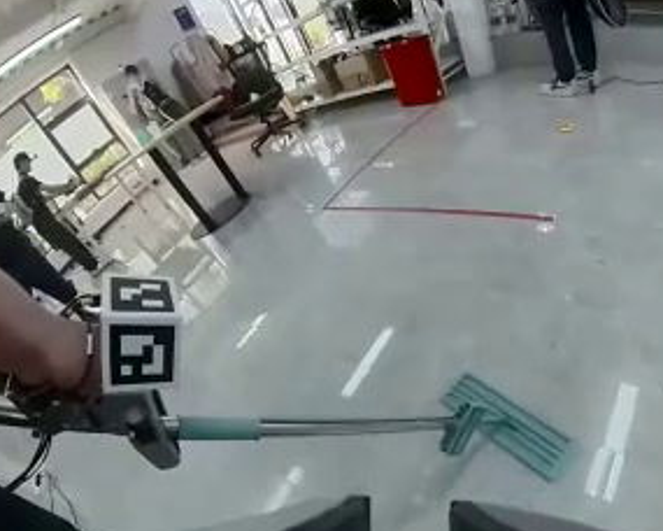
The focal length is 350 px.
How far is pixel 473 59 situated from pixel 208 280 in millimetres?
2428

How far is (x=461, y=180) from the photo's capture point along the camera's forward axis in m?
1.46

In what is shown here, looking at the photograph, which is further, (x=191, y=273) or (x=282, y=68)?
(x=282, y=68)

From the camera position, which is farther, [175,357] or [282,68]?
[282,68]

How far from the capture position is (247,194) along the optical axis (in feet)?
8.02

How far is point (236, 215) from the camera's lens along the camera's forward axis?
91.36 inches

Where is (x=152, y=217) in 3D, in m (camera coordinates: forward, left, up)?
(3.552, 1.809, 0.516)

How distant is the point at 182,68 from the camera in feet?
16.57

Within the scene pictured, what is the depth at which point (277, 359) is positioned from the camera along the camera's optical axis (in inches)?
45.53

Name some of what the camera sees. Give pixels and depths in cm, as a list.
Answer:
- handle [305,427]: 40.5 cm

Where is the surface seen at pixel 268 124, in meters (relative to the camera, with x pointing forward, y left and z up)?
(3.215, 0.582, 1.269)

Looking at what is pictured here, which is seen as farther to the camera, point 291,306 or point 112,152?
point 112,152

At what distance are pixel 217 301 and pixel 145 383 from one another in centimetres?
141.3

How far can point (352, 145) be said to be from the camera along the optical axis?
234.4 cm

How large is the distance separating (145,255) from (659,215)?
3.15 metres

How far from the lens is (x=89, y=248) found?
3.37 metres

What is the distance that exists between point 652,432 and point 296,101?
12.463 ft

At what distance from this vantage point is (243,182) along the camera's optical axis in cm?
285.1
